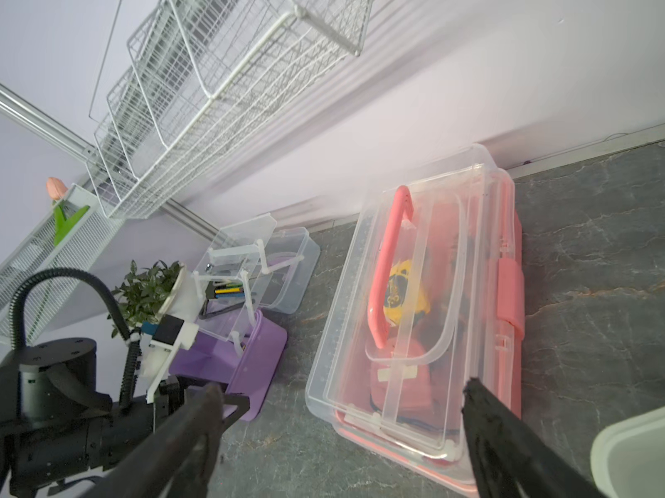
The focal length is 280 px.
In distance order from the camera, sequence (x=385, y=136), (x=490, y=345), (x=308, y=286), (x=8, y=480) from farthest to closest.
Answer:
(x=308, y=286), (x=385, y=136), (x=8, y=480), (x=490, y=345)

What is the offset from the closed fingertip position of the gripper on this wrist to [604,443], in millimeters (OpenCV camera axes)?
(151, 54, 60)

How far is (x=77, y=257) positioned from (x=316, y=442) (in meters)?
0.609

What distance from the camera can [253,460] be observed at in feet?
1.377

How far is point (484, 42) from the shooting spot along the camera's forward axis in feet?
0.881

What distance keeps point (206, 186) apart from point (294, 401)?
0.517 metres

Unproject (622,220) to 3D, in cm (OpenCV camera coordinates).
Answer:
(27.6, -2.5, 25.8)

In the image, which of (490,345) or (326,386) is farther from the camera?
(326,386)

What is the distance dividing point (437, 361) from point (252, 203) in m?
0.582

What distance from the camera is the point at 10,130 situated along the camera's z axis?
622 mm

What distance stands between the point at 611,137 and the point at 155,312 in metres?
0.782

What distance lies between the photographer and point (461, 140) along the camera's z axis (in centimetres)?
35.9

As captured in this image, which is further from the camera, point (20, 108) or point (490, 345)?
point (20, 108)

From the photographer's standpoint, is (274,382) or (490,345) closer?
(490,345)

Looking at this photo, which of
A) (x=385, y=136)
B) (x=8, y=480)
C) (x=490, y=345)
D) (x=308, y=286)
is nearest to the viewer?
(x=490, y=345)

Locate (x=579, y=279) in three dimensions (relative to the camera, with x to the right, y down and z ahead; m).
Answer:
(0.233, 0.027, 0.259)

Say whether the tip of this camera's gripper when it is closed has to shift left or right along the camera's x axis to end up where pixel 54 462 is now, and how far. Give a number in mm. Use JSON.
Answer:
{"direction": "left", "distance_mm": 244}

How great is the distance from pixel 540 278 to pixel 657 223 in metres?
0.099

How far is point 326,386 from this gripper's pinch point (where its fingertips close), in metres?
0.169

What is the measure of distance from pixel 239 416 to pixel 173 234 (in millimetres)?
639

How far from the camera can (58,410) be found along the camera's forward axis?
250 millimetres

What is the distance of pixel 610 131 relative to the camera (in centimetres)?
28.6

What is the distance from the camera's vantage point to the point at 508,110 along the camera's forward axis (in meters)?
0.308

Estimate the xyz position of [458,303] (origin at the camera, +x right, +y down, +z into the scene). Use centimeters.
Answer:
(9.4, 3.8, 20.6)

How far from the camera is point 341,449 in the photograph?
1.100 ft

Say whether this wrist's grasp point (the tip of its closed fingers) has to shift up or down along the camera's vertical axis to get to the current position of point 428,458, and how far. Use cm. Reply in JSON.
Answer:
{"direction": "down", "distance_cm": 8.7}

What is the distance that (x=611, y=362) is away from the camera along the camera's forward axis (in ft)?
0.718
